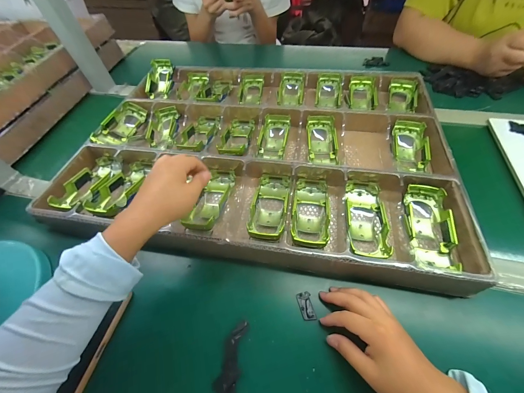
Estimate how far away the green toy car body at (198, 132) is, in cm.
47.0
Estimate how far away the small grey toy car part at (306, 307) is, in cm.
29.9
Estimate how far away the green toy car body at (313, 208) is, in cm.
35.3
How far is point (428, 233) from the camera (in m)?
0.31
